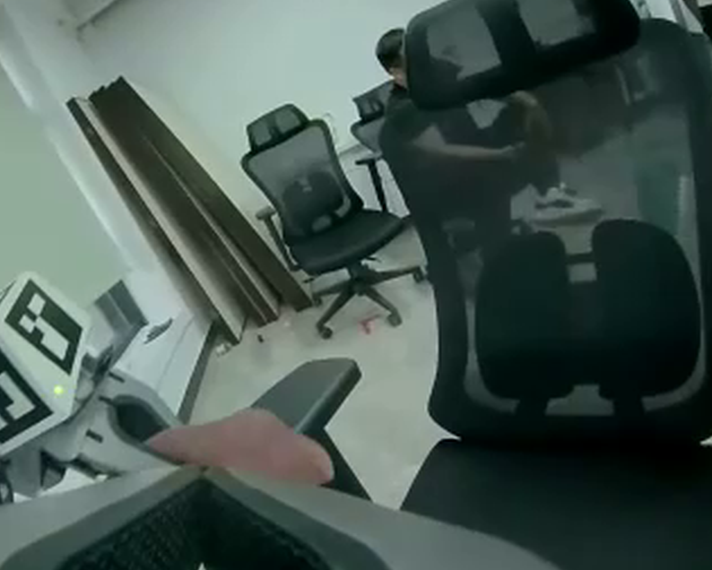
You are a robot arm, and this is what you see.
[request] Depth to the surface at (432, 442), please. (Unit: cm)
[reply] 117.5 cm
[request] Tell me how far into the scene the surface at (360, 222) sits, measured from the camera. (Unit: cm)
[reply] 185.8 cm
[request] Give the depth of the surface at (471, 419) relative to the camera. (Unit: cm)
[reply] 57.8 cm
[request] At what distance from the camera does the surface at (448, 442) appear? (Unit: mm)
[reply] 590 mm
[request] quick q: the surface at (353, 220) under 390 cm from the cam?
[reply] yes
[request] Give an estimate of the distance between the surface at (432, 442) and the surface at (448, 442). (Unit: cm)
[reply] 65.0 cm
